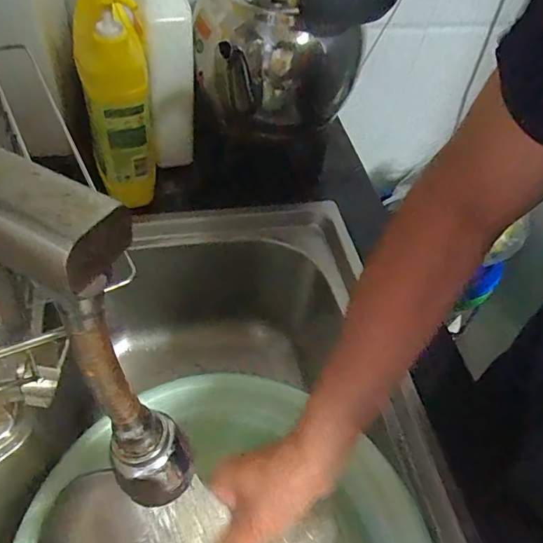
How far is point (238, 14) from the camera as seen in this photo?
1.699ft

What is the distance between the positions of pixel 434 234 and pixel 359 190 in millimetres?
358

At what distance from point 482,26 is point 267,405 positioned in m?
0.690

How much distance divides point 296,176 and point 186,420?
346 millimetres

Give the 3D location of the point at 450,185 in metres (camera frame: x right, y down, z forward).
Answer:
(0.117, -0.057, 0.325)

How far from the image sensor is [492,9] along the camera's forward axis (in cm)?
77.2

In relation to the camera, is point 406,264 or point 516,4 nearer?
point 406,264

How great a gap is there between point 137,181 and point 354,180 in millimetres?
299

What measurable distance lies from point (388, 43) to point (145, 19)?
0.436 metres

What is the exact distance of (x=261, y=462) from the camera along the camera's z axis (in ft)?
1.155

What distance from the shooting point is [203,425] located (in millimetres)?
536

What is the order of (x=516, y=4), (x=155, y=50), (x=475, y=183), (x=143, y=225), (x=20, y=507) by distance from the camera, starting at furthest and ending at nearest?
(x=516, y=4)
(x=143, y=225)
(x=155, y=50)
(x=20, y=507)
(x=475, y=183)

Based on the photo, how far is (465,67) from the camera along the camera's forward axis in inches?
33.34

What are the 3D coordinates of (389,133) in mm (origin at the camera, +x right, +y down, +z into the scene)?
(221, -260, 919)

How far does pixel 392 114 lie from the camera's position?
2.915 ft

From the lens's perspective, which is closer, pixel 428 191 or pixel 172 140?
pixel 428 191

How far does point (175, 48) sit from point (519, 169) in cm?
38.6

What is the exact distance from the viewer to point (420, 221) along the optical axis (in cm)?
33.9

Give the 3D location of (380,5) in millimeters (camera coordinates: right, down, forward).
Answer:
(110, -272, 500)

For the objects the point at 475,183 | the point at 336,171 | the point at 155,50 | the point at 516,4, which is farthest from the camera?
the point at 516,4

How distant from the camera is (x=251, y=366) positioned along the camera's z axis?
76.2 cm

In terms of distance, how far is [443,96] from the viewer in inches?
34.89

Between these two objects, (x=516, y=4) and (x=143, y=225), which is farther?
(x=516, y=4)
